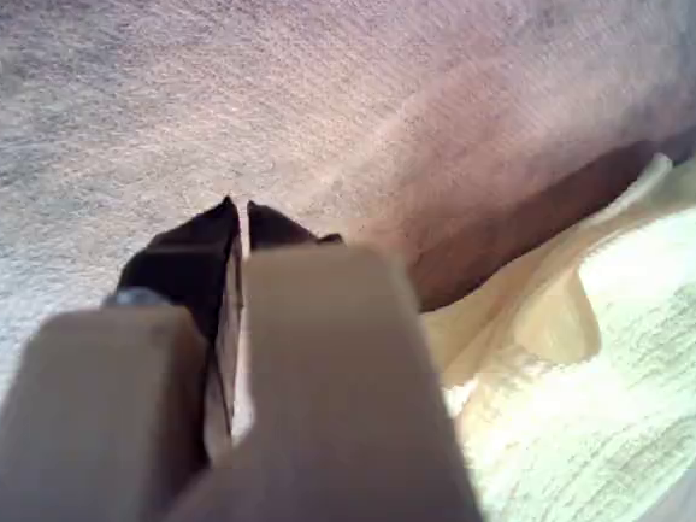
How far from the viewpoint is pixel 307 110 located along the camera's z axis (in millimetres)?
101

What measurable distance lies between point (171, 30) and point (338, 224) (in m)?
0.05

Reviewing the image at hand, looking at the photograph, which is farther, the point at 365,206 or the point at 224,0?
the point at 365,206

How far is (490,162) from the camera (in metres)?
0.14

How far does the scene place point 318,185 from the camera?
4.27 inches

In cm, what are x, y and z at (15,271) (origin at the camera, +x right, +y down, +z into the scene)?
(-4.4, 0.1, 8.1)

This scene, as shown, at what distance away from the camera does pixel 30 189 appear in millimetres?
79

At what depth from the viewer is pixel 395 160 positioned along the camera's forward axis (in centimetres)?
11.9

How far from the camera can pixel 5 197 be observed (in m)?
0.08

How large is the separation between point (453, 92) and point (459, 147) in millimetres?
12

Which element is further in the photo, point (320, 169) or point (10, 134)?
point (320, 169)

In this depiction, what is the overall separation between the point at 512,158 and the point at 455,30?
0.124 ft

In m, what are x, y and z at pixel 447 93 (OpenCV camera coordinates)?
(0.019, -0.032, 0.121)

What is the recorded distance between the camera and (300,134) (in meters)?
0.10

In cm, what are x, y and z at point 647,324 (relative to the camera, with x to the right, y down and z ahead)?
(9.8, 2.1, 21.0)

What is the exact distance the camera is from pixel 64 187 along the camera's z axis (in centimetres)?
8.1

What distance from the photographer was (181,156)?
3.53 inches

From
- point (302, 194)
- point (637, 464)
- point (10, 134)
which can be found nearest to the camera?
point (10, 134)

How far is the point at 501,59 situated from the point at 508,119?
0.01 metres

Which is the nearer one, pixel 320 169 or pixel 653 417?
pixel 320 169

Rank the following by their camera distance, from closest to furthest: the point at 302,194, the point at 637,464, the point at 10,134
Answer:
the point at 10,134
the point at 302,194
the point at 637,464

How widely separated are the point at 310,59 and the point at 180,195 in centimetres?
2.9

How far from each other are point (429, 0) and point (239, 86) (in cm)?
3.9
